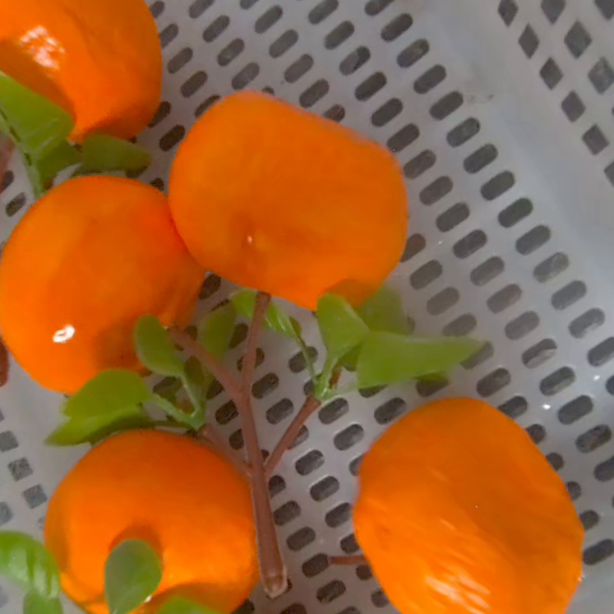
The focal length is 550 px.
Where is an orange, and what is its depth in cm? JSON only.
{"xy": [285, 191], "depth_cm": 12.6}
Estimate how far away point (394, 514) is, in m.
0.132
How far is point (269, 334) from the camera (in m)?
0.188
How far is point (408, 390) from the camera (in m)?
0.179
